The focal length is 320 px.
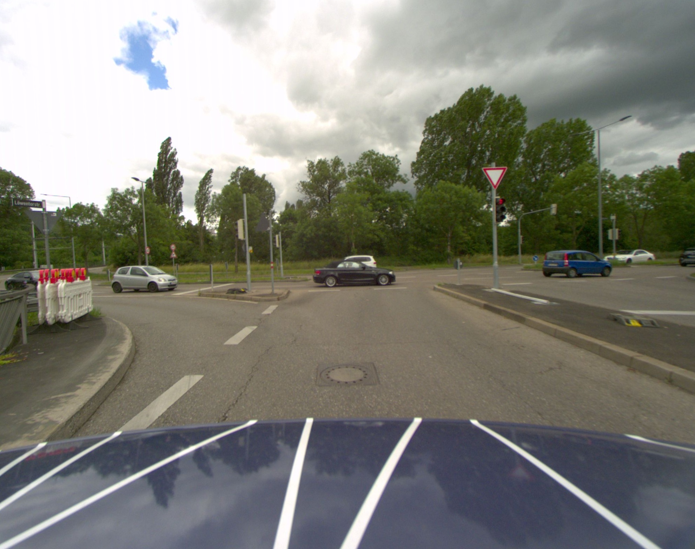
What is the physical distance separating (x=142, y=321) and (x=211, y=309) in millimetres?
2186

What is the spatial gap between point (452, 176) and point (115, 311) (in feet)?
155

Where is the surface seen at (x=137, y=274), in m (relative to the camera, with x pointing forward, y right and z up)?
(17.87, -12.62, -0.03)

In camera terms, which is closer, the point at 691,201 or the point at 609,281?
the point at 609,281

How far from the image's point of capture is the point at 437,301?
34.3ft

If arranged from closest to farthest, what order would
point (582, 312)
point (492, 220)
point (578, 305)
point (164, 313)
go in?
point (582, 312), point (578, 305), point (164, 313), point (492, 220)

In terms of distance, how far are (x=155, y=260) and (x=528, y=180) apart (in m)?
64.5

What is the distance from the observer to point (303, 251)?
42.5 m

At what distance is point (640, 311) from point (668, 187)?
4887 cm

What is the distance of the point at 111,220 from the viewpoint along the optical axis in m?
30.2

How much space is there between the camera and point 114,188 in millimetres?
30234

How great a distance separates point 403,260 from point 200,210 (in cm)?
3574

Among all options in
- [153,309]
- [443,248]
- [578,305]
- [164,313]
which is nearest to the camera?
[578,305]

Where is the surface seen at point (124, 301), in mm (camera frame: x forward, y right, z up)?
(13414, -10039, -1241)

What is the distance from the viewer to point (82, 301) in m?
7.15

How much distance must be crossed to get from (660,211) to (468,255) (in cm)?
2200

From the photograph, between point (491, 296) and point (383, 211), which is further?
point (383, 211)

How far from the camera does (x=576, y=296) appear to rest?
11.7 meters

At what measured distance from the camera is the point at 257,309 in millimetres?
10349

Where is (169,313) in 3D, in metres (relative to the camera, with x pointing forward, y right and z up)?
(10.09, -5.94, -1.30)

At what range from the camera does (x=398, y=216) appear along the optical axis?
40.5m

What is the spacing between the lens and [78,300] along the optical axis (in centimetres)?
687
